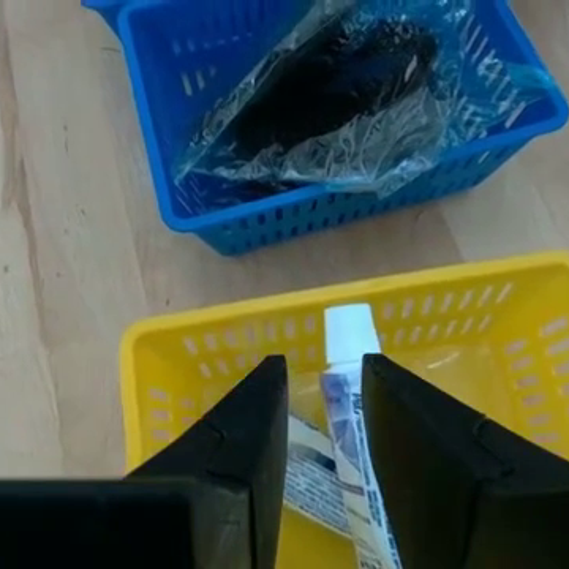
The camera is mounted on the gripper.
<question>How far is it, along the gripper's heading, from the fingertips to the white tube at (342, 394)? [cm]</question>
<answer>3.3 cm</answer>
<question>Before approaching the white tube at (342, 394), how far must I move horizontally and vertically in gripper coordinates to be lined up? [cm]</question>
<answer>1.0 cm right, 2.6 cm down</answer>
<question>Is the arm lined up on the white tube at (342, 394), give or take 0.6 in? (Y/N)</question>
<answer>N</answer>
